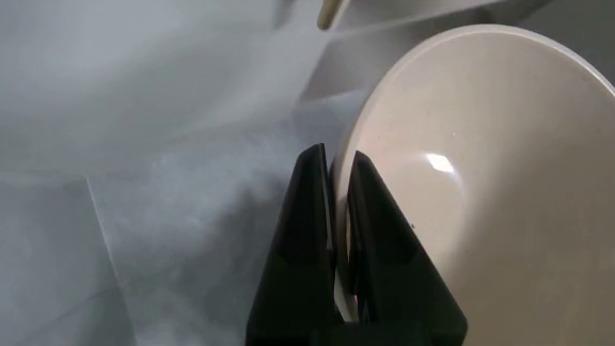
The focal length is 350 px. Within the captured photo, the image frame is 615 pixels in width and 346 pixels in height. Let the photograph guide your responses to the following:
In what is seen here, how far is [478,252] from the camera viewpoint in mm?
163

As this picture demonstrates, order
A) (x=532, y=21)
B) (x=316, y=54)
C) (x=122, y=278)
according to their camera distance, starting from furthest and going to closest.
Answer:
(x=122, y=278), (x=532, y=21), (x=316, y=54)

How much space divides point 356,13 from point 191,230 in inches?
22.53

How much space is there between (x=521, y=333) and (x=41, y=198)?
2.145 ft

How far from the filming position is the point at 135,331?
0.746 meters

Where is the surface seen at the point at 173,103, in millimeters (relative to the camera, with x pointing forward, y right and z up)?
(368, -143, 75)

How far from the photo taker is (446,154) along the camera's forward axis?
163 mm

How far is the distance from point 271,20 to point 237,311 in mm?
699

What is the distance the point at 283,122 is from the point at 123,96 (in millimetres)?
513

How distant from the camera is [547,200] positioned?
15.7cm

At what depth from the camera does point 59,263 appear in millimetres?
551

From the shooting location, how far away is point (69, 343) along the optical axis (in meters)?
0.522

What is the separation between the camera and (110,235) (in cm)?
73.3

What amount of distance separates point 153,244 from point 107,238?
9.3 centimetres

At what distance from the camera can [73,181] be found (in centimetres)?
62.9

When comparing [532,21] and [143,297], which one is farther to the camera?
[143,297]

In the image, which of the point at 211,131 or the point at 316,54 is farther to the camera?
the point at 211,131

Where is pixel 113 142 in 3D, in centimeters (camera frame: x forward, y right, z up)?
(43.6, -24.6, 3.9)

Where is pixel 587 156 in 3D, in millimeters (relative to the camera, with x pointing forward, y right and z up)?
(145, 119, 7)

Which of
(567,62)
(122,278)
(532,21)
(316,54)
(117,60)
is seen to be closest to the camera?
(567,62)

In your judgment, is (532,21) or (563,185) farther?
(532,21)

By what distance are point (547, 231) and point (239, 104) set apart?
395mm

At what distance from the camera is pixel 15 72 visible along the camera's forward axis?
20.1 cm
